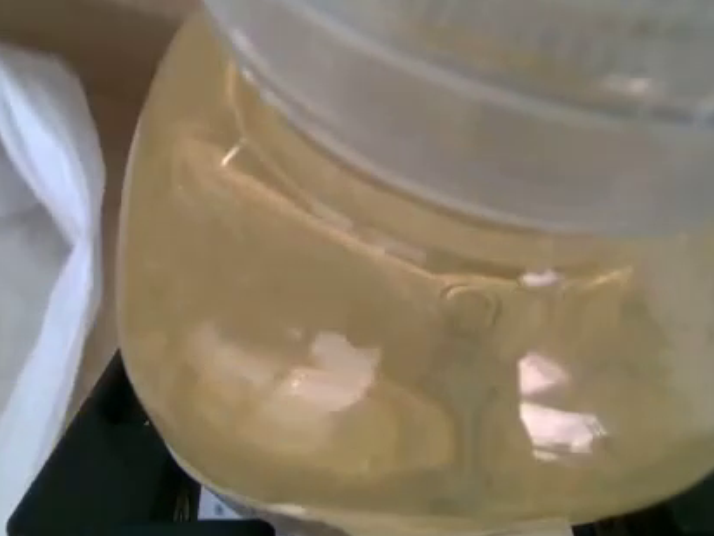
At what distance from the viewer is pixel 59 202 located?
336mm

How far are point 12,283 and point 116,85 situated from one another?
0.180 m

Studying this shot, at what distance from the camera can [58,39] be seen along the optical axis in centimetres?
43.2

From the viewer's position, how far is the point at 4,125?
31.8cm

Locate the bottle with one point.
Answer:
(456, 366)

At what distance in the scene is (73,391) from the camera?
1.102 ft

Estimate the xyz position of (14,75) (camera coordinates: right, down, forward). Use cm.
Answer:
(-20.3, -11.5, 32.1)

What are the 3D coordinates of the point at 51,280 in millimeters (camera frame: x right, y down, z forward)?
(-200, 8, 354)

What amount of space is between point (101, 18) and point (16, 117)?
0.581ft

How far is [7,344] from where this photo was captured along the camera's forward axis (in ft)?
1.126

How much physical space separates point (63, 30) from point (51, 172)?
176mm

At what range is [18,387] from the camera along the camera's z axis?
30.7 centimetres

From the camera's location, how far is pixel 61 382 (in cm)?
32.3

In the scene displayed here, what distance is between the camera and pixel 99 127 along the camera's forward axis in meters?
0.417
